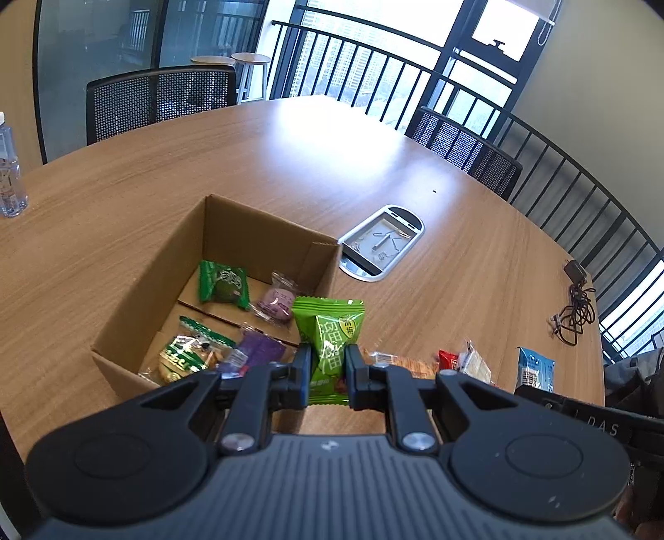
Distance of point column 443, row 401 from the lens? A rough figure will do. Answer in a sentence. The distance from the camera to point column 443, row 401 is 9 cm.
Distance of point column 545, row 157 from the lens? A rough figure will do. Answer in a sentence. The distance from the camera to point column 545, row 157 is 127 cm.
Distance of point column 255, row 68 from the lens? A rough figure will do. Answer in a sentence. The distance from the camera to point column 255, row 68 is 176 cm.
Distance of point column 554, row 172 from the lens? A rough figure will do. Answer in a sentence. The distance from the camera to point column 554, row 172 is 127 cm.
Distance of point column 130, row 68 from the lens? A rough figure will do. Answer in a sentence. The distance from the camera to point column 130, row 68 is 128 cm.
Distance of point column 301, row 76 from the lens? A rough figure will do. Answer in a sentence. The distance from the camera to point column 301, row 76 is 191 cm.
